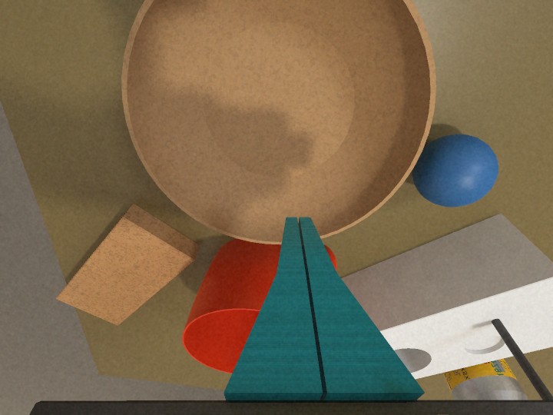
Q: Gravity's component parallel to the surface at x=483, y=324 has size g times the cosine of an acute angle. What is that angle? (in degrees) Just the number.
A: 90
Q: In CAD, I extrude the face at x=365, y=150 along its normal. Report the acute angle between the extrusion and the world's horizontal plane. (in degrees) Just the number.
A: 51
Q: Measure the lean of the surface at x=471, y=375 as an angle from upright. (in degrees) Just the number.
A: 1
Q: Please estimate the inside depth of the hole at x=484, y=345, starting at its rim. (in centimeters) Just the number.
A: 0.4
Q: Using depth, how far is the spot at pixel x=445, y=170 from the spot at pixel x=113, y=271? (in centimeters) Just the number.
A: 25.3
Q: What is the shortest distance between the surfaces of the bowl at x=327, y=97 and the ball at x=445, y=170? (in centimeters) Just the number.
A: 1.6
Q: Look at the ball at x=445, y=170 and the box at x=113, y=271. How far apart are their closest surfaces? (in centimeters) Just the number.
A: 16.9
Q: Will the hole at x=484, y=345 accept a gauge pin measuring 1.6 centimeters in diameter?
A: Yes.
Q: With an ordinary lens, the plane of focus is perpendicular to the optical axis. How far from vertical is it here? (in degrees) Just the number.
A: 54
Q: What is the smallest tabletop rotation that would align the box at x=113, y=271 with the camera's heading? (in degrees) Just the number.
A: 42
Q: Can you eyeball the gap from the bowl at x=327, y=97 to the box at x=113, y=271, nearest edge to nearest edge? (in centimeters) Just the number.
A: 5.7
